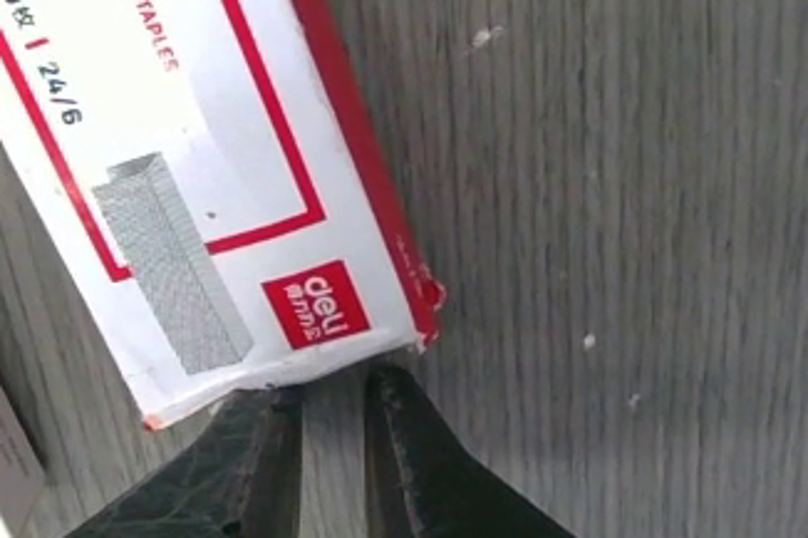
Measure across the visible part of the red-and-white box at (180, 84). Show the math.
Physical size ≈ 3.8 cm
Endpoints: (7, 148), (333, 28)
Apparent size = √((333 − 7)² + (148 − 28)²) = 347 px
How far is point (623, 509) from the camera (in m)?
0.158
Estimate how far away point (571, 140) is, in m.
0.131
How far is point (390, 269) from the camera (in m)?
0.122
